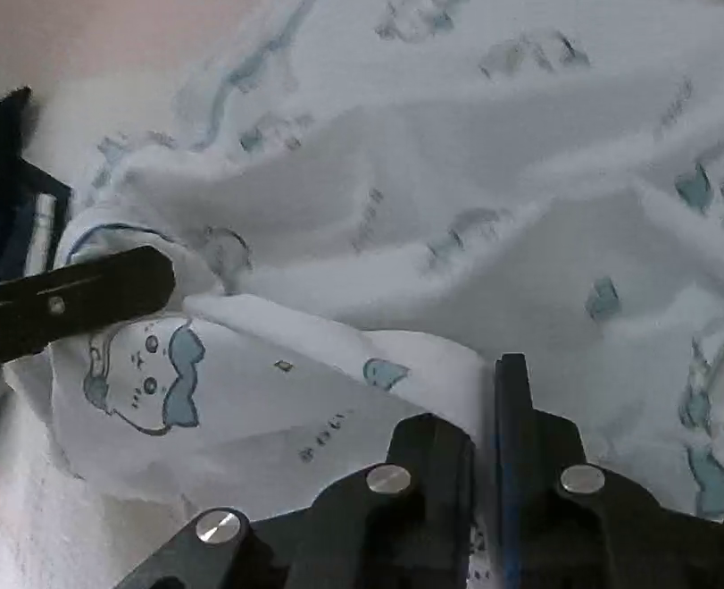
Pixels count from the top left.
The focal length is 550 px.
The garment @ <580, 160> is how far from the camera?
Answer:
0.161 metres
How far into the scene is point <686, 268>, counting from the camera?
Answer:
0.136 metres
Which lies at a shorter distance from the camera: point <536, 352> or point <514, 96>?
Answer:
Point <536, 352>
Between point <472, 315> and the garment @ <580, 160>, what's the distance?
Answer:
0.061 metres
